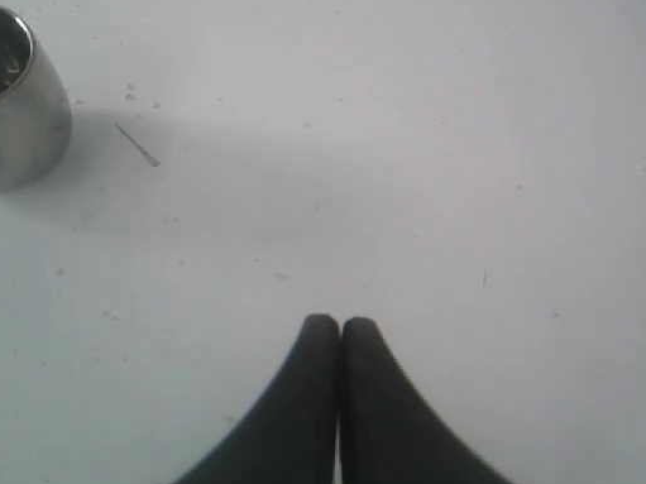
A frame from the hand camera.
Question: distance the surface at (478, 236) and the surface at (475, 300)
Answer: 4.1 centimeters

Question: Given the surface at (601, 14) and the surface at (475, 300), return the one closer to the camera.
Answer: The surface at (475, 300)

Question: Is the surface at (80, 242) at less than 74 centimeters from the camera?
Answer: Yep

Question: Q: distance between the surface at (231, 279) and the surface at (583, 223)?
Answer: 21.6 centimeters

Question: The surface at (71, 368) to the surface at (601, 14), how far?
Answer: 44.4 centimeters

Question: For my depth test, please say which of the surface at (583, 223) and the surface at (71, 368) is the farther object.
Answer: The surface at (583, 223)

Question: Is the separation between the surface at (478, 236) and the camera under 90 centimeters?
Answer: Yep

